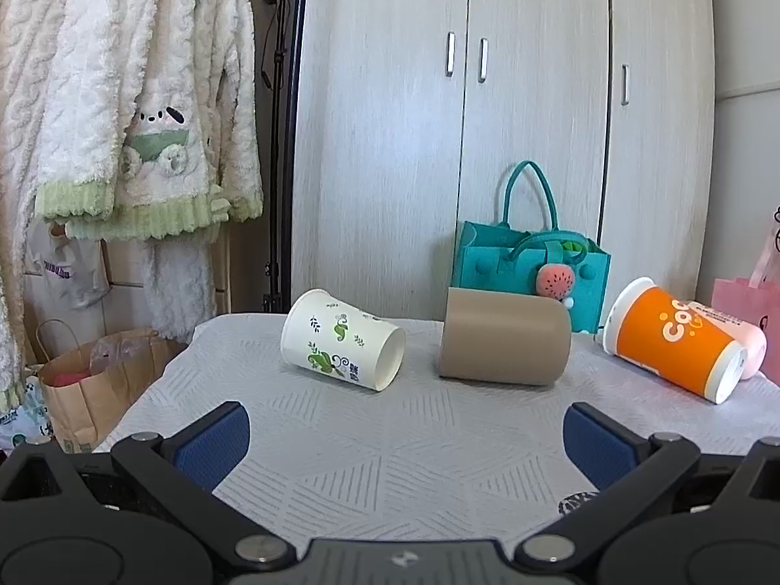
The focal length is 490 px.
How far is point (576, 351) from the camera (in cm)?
47.9
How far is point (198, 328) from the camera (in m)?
0.465
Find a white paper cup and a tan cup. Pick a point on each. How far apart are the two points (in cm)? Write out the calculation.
White paper cup: at (331, 338), depth ≈ 36.0 cm
Tan cup: at (506, 338), depth ≈ 37.3 cm
Offset in the image plane ≈ 13.4 cm
Depth offset = 37.3 - 36.0 = 1.3 cm
Total distance = sqrt(offset in the image plane^2 + depth offset^2) = sqrt(13.4^2 + 1.3^2) = 13.5 cm
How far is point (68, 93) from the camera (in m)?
0.481
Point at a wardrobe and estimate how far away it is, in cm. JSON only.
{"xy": [481, 30], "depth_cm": 92.6}
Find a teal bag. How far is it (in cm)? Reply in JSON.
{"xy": [499, 258], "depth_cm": 84.9}
